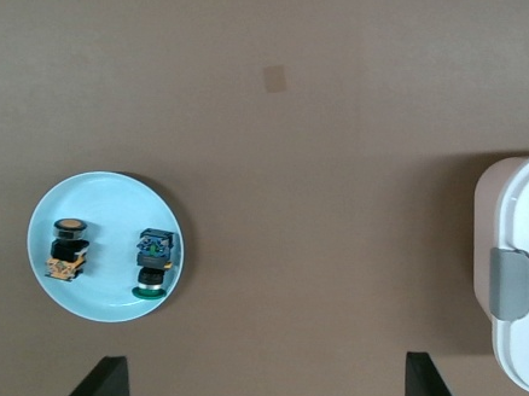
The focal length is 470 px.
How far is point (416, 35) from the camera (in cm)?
52.5
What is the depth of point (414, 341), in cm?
58.6
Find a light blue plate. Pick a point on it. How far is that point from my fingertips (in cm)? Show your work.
Where the fingertips would meet: pixel (270, 363), depth ≈ 16.4 cm
Light blue plate: pixel (117, 205), depth ≈ 55.7 cm
Forward = object depth − fingertip depth = 55.7 − 16.4 = 39.3 cm
Right of the fingertips ≈ -20.7 cm
Down from the fingertips ≈ -3.9 cm
Straight-line distance = √(forward² + right² + down²) = √(39.3² + (-20.7)² + (-3.9)²) = 44.6 cm
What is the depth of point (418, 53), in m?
0.528
